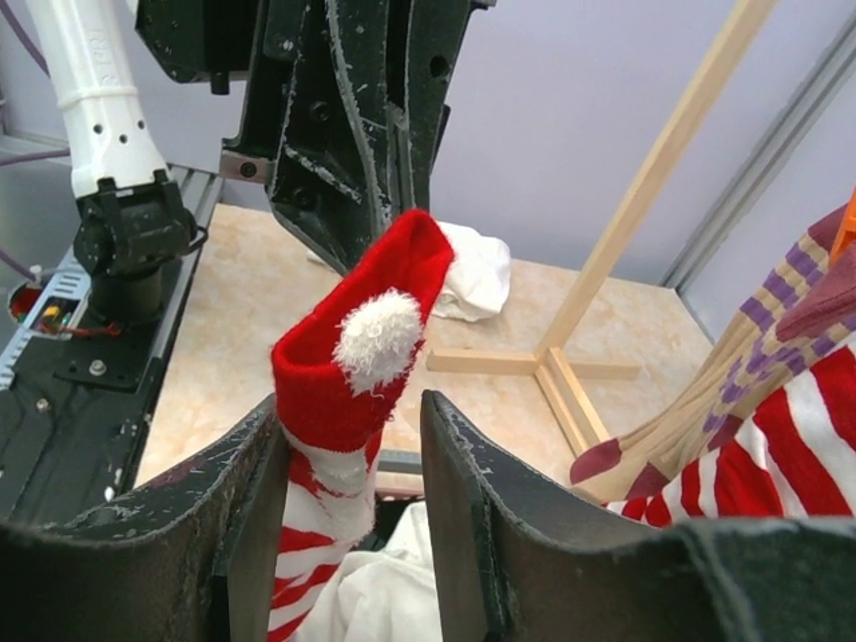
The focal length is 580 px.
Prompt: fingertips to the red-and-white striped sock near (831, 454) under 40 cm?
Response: Yep

